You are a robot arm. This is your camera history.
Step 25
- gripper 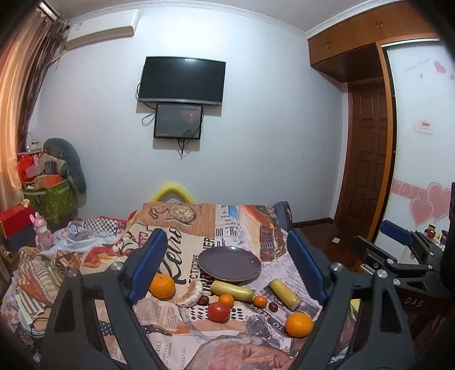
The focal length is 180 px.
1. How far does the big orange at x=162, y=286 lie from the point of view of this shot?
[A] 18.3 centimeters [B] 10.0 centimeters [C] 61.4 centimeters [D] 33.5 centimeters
[D]
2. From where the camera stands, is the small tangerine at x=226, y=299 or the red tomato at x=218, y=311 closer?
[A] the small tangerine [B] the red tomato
[B]
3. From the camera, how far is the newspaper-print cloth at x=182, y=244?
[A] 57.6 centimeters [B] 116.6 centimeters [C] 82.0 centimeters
[A]
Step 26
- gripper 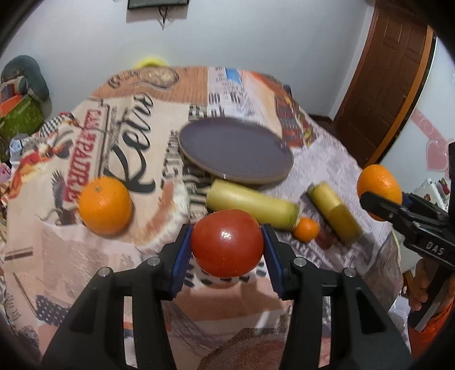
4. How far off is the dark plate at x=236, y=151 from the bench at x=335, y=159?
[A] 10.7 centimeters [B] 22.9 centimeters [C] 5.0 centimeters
[B]
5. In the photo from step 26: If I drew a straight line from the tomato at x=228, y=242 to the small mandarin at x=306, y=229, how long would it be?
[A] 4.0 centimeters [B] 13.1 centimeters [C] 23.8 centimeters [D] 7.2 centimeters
[B]
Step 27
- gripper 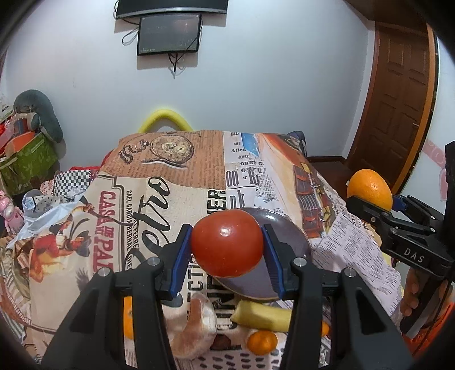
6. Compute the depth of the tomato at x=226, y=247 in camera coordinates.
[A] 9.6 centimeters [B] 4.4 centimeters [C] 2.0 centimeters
[A]
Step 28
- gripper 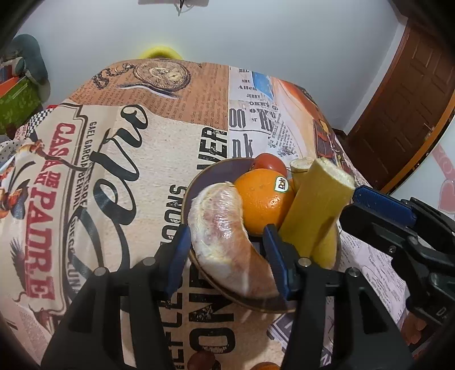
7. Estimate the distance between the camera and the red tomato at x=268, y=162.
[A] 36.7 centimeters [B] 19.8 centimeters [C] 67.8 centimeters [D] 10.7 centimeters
[B]
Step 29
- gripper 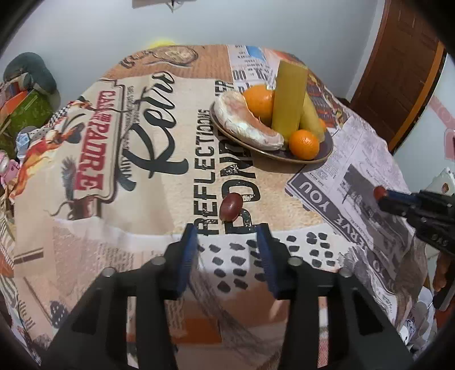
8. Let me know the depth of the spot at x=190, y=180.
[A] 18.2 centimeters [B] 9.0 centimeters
[A]
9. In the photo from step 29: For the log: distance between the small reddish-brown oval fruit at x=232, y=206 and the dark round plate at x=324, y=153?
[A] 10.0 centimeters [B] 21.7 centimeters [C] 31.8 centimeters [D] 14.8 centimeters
[D]
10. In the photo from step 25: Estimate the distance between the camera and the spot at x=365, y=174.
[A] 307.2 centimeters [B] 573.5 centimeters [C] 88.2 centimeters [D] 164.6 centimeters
[D]
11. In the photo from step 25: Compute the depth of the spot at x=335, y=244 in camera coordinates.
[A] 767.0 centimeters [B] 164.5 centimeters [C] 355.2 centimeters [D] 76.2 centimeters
[B]
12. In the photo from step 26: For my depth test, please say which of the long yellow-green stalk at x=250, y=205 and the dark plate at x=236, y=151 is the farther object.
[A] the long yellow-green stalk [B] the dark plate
[B]
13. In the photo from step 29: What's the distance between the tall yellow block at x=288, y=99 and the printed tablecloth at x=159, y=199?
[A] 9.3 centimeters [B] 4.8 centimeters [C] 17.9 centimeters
[C]
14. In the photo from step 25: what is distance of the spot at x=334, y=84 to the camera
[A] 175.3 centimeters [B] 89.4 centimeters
[A]
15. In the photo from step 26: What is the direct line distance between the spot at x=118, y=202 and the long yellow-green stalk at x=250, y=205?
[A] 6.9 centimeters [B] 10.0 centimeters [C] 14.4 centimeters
[C]
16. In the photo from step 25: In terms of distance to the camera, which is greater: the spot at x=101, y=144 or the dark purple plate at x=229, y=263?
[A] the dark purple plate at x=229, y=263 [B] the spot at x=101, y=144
[B]
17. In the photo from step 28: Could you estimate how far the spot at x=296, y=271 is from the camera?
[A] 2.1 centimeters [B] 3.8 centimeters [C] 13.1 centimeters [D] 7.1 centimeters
[D]
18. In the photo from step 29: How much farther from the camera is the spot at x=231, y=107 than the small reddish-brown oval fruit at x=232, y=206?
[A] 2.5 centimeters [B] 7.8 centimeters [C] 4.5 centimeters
[C]
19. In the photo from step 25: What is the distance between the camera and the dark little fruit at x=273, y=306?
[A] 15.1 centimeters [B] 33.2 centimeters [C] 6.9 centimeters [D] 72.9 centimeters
[B]
